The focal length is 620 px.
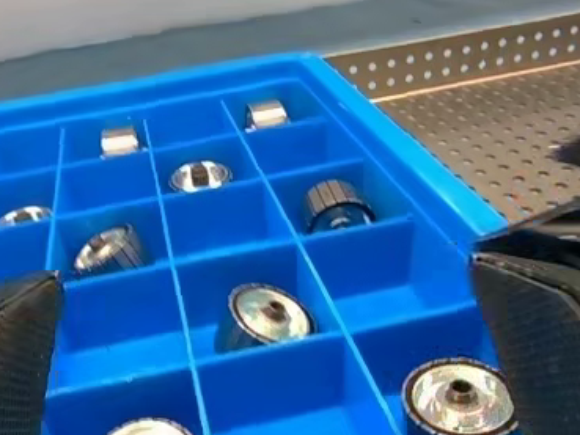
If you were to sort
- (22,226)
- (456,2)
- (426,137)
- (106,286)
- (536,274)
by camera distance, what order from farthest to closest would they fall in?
(456,2) → (426,137) → (22,226) → (106,286) → (536,274)

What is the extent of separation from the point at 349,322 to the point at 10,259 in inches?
6.46

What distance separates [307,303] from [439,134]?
0.224 meters

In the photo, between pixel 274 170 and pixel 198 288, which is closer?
pixel 198 288

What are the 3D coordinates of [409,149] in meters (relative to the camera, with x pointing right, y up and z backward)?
(0.054, 0.031, -0.292)

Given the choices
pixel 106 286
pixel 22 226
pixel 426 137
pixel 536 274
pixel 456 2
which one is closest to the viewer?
pixel 536 274

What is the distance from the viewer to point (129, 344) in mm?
265

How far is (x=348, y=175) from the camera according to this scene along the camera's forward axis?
1.070 ft

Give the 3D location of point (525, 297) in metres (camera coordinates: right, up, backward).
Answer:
(0.033, -0.011, -0.093)

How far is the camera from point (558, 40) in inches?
21.11

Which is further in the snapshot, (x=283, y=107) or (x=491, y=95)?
(x=491, y=95)

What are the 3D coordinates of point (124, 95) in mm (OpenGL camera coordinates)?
(-107, 80, -393)

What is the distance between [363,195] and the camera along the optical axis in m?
0.327

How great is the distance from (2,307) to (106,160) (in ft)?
0.908

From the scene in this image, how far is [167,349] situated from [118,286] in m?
0.035

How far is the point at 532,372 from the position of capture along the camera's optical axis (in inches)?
3.64

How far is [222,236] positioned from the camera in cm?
32.0

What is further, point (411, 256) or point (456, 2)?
point (456, 2)

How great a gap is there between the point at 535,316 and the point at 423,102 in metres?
0.421

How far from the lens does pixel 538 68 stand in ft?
1.747

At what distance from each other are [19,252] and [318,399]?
6.34 inches

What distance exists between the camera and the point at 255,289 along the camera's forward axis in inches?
10.16

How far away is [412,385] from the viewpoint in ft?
0.722
